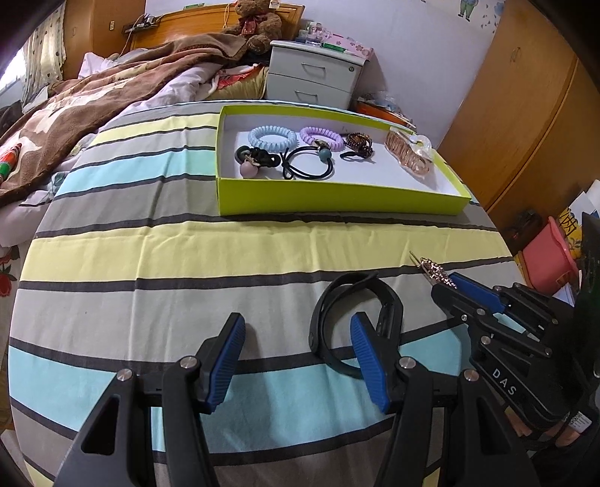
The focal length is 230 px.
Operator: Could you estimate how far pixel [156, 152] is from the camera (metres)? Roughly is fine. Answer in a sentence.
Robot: In camera coordinates, pixel [156, 152] has a depth of 0.19 meters.
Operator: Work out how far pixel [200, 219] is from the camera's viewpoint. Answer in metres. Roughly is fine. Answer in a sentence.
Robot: Pixel [200, 219] appears at a camera distance of 0.16 meters.
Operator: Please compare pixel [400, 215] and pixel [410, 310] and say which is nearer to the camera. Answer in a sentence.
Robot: Comparing how far pixel [400, 215] and pixel [410, 310] are from the camera, the nearer is pixel [410, 310].
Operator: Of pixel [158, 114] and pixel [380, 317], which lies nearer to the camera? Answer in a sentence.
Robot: Weighing pixel [158, 114] against pixel [380, 317] for camera distance, the nearer is pixel [380, 317].
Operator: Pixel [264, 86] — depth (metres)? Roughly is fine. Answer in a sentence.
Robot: Measured from the camera, pixel [264, 86] is 0.83 meters away.
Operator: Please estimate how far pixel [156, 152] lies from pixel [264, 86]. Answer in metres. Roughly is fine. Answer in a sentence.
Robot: The straight-line distance between pixel [156, 152] and pixel [264, 86] is 0.92 meters.
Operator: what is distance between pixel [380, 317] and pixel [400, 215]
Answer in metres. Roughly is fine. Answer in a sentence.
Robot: distance from pixel [380, 317] to pixel [400, 215] is roughly 0.11 meters
